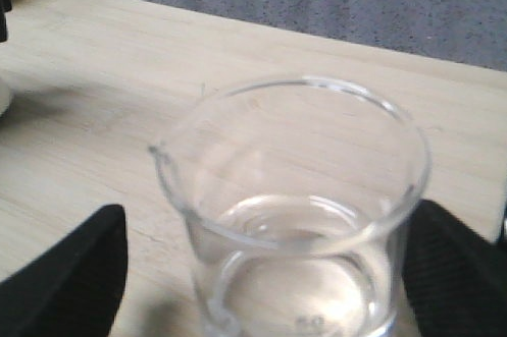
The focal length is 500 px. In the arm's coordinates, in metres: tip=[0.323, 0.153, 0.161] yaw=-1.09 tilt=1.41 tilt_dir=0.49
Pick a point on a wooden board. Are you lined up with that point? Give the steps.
Wooden board: at (102, 68)
Spot straight below the gripper: (281, 296)
Error right in the picture ≈ -0.081 m
Error up in the picture ≈ 0.134 m
Picture right, in the arm's axes = (cos(yaw), sin(yaw)) = (cos(-1.09), sin(-1.09)) = (0.462, -0.887)
Picture up, in the arm's axes = (-sin(yaw), cos(yaw)) = (0.887, 0.462)
Move = error right × picture right + error up × picture up = -0.081 × (0.462, -0.887) + 0.134 × (0.887, 0.462) = (0.081, 0.134) m
Target = tip + move = (0.323, 0.153) + (0.081, 0.134) = (0.404, 0.287) m
Length of the move = √(0.081² + 0.134²) = 0.157 m
Lined up (within 0.02 m)? 0.157 ≥ 0.02, so no
